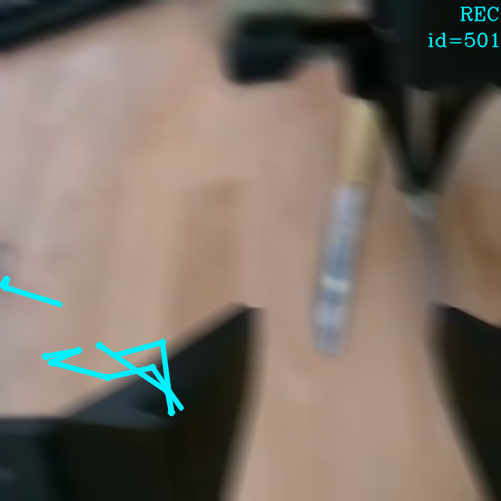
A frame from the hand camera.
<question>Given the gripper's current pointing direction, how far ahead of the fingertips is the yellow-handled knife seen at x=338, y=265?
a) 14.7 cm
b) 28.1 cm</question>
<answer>a</answer>
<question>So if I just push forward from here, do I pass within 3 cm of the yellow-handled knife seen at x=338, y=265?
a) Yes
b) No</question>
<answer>b</answer>
